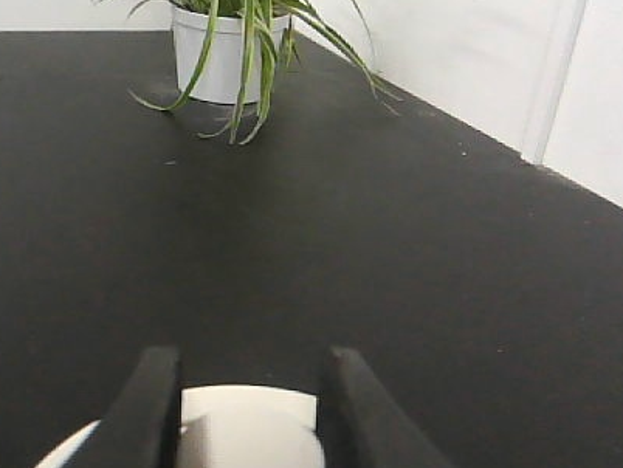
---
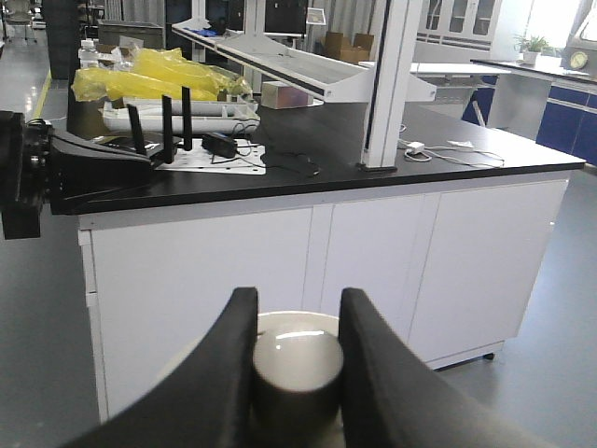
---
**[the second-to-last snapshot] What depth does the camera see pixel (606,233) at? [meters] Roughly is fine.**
0.87 meters.

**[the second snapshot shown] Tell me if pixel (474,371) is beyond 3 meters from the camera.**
No.

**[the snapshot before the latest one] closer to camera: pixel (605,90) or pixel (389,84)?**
Pixel (605,90).

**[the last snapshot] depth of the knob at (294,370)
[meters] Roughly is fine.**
0.10 meters.

